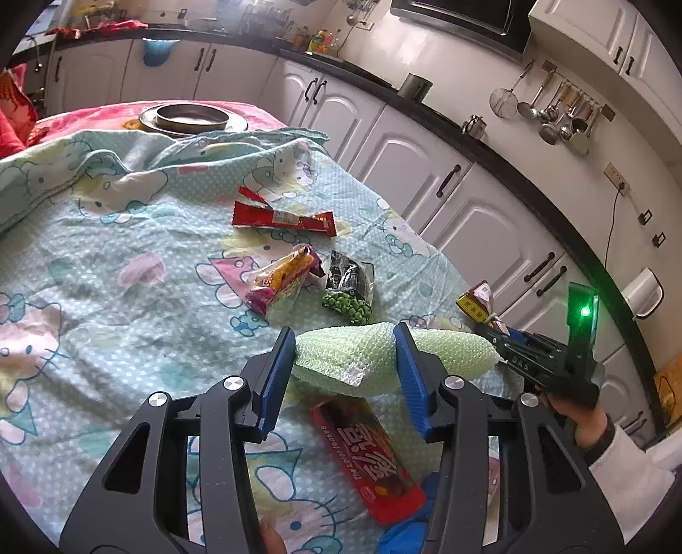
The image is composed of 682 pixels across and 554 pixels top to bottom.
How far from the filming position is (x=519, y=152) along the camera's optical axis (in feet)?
3.184

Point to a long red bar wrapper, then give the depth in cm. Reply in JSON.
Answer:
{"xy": [366, 456], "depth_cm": 12.0}

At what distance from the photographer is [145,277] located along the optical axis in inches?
5.74

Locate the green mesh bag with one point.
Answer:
(354, 359)

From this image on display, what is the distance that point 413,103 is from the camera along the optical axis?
73.9 centimetres

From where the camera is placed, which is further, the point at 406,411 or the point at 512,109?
the point at 512,109

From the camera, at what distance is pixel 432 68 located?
3.593 ft

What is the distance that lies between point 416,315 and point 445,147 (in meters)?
0.697

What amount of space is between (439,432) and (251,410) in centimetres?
5.5

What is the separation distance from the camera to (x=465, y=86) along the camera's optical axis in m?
1.020

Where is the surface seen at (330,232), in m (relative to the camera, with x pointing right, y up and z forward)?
(-0.011, 0.042, 0.280)

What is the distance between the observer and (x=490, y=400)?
2.67 inches

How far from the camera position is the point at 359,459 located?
0.119 m

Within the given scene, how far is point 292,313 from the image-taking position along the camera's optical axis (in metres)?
0.195

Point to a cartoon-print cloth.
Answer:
[106, 272]

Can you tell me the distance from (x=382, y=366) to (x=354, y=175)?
1.001 metres

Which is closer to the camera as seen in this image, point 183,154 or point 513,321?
point 183,154

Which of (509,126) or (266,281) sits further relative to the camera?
(509,126)

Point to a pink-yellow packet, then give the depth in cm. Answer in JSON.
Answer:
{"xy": [281, 284], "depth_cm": 18.8}

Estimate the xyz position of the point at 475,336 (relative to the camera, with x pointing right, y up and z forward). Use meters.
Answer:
(0.082, -0.040, 0.141)

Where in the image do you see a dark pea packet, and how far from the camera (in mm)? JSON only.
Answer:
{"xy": [349, 289], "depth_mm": 219}

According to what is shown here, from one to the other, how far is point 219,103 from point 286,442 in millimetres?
633
